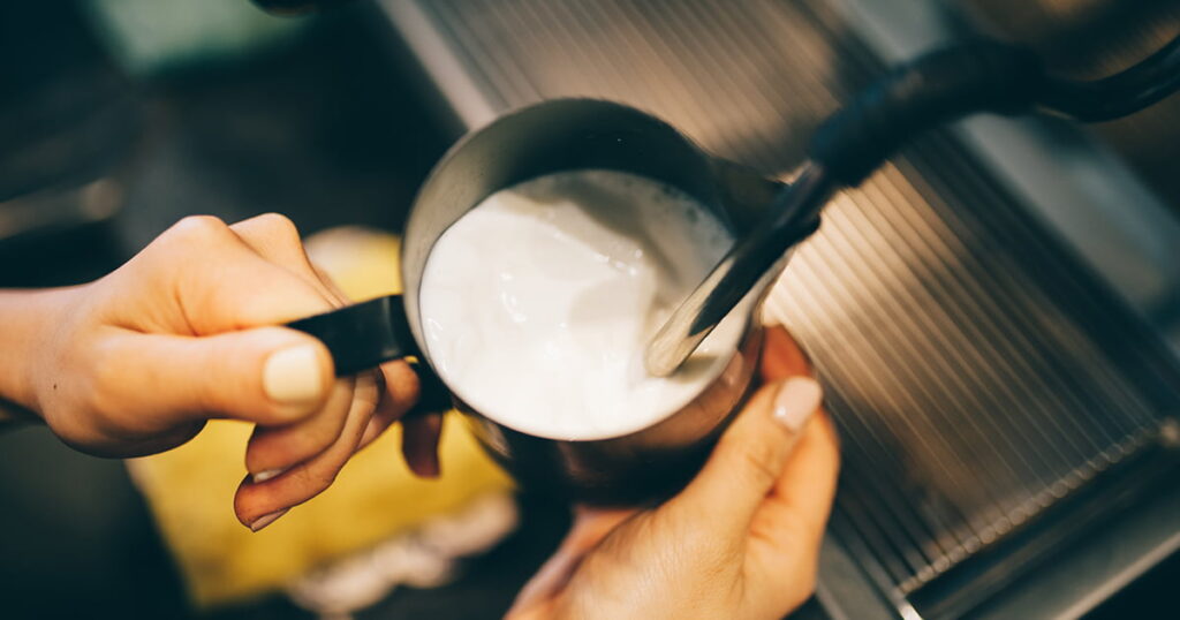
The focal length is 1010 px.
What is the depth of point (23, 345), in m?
0.28
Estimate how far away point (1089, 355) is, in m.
0.32
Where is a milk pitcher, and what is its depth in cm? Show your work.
Location: (521, 163)
Edge pixels: (528, 110), (609, 504)
Apparent size = sqrt((609 - 528)^2 + (504 - 110)^2) = 402 px
True size ≈ 10.5 cm
Distance from the camera = focal length * true size / apparent size = 1010 * 10.5 / 402 = 26.4 cm
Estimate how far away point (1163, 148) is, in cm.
33.9
